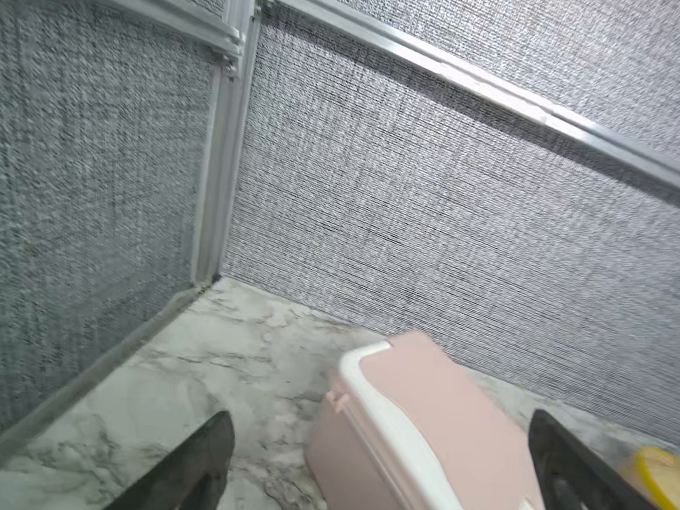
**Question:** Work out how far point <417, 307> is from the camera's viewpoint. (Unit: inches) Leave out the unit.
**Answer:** 24.6

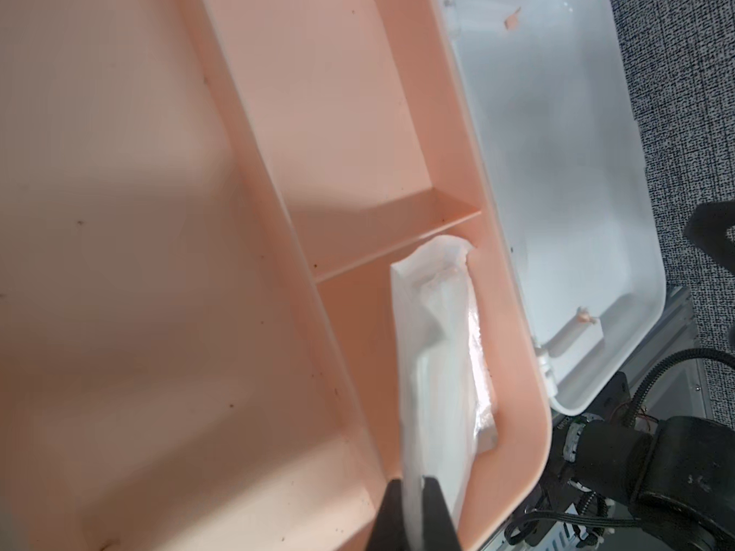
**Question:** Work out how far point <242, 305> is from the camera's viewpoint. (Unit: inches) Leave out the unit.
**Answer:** 4.5

